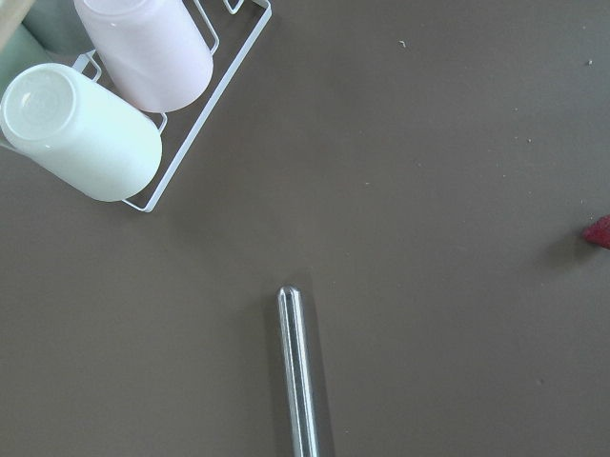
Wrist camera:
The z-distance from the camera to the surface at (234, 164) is 41.7cm.
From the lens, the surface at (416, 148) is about 41.4cm away.
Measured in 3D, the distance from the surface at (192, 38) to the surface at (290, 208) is 16.8cm.
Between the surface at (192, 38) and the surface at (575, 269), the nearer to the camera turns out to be the surface at (192, 38).
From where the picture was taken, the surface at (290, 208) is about 41.2cm away.
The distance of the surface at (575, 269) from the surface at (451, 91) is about 19.9cm.
